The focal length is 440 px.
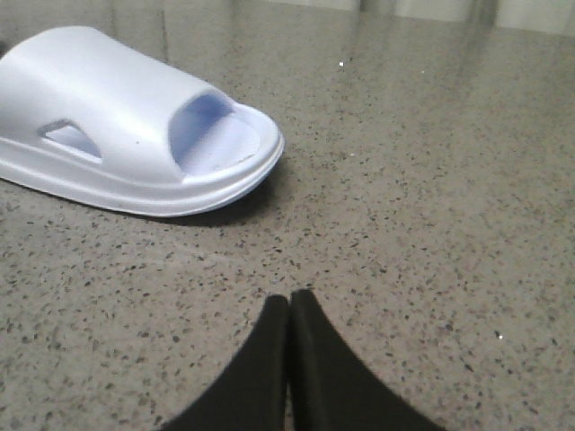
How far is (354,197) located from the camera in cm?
23.3

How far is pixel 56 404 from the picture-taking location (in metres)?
0.135

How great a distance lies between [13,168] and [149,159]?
0.250 ft

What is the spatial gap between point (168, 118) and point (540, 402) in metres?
0.182

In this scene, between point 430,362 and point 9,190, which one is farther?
point 9,190

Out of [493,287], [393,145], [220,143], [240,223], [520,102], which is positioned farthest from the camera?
[520,102]

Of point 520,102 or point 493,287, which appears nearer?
point 493,287

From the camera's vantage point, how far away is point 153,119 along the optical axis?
198 mm

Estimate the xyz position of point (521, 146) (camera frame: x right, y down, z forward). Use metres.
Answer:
(0.153, -0.039, 0.294)

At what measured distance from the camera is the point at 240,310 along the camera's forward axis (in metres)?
0.167

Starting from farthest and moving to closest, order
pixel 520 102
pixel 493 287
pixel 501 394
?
pixel 520 102, pixel 493 287, pixel 501 394

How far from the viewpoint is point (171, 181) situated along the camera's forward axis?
0.193 meters

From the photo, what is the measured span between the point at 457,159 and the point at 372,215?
0.292 feet

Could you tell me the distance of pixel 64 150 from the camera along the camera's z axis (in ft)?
0.654

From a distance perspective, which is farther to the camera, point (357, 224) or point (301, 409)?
point (357, 224)

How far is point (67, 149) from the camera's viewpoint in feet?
0.654

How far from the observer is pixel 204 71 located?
14.44 inches

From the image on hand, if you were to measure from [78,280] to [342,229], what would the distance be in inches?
4.56

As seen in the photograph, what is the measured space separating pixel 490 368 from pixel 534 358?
0.061 feet

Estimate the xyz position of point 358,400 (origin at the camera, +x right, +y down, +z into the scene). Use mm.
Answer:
(10, 30, 68)

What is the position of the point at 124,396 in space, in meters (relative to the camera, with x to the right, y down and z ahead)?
(-0.052, 0.059, 0.138)

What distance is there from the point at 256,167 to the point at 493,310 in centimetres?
11.5

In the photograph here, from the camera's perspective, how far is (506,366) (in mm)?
156
